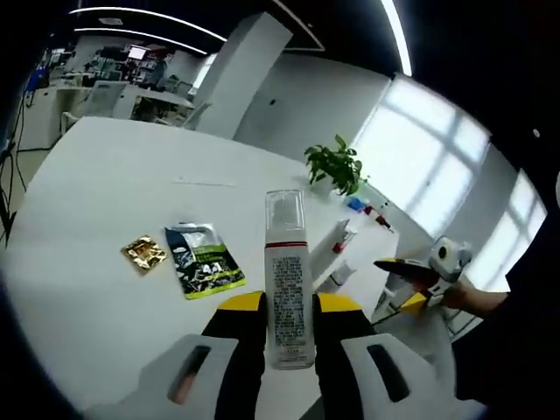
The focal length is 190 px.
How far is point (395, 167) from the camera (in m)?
2.139
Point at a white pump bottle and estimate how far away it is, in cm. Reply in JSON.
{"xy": [288, 278], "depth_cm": 10.2}
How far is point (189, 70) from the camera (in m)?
4.026
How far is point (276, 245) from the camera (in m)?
0.112
